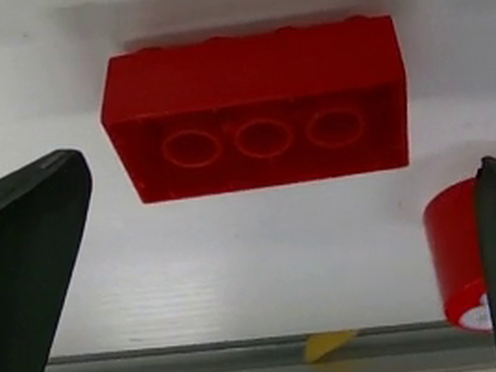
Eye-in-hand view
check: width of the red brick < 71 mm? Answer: Yes.
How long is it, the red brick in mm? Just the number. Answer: 64
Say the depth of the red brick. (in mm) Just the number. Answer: 155
